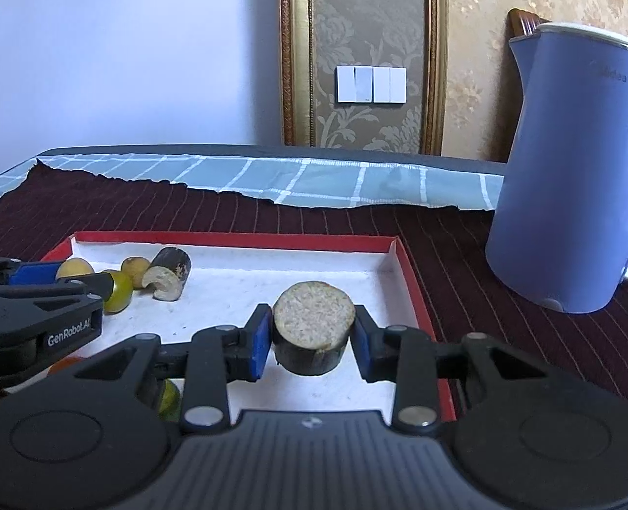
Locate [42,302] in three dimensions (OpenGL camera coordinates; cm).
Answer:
(-10.6, -2.1, -11.3)

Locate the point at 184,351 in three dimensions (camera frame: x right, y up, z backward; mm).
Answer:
(-35, -27, -92)

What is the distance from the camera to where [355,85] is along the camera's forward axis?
2.558ft

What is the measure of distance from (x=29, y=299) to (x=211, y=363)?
92 millimetres

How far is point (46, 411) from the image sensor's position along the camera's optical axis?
4.9 cm

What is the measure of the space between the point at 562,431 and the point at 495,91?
105.1 centimetres

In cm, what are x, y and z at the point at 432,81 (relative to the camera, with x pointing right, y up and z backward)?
(29.3, 41.9, -78.7)

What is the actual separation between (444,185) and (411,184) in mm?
47

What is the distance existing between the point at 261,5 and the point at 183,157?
1.556 feet

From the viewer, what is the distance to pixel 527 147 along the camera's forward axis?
25.1 centimetres

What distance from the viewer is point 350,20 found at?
0.708 metres

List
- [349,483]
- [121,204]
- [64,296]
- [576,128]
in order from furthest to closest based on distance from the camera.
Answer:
[121,204] → [576,128] → [64,296] → [349,483]

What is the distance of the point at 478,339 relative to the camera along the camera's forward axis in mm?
86

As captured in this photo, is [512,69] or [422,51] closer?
[422,51]

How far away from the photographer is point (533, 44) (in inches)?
8.48

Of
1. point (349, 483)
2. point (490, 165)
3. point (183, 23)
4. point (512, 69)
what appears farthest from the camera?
point (512, 69)

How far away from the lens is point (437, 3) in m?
0.681

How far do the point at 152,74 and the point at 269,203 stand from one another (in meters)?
0.677

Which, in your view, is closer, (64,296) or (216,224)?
(64,296)

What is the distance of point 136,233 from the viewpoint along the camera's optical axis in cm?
30.4

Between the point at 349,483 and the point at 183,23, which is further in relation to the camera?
the point at 183,23

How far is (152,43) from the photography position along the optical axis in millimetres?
767

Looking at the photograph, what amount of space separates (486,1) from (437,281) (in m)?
0.890
